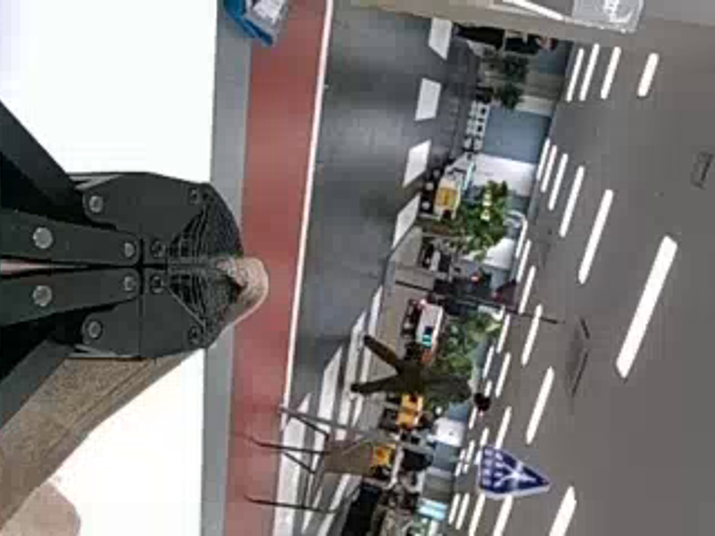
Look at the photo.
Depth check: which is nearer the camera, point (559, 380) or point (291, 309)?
point (291, 309)
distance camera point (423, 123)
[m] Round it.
7.1 m
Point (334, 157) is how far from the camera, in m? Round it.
3.7 m
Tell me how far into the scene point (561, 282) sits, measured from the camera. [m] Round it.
7.6 m
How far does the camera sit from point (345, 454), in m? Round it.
3.7 m
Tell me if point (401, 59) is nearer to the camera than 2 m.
no
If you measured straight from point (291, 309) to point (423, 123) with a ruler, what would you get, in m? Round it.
4.5 m
